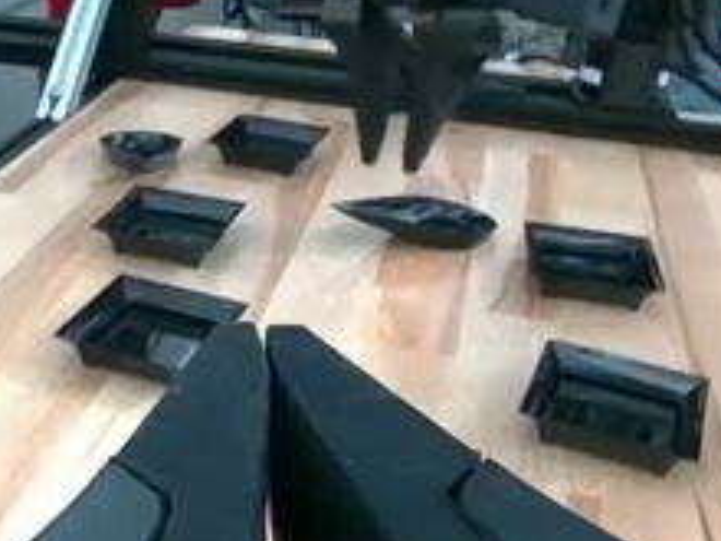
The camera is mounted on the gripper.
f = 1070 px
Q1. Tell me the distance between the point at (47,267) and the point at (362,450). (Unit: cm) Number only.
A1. 45.3

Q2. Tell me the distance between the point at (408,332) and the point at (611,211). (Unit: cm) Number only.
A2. 21.1

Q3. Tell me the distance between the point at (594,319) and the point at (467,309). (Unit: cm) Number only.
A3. 6.0

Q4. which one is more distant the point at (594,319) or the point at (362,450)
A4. point at (594,319)

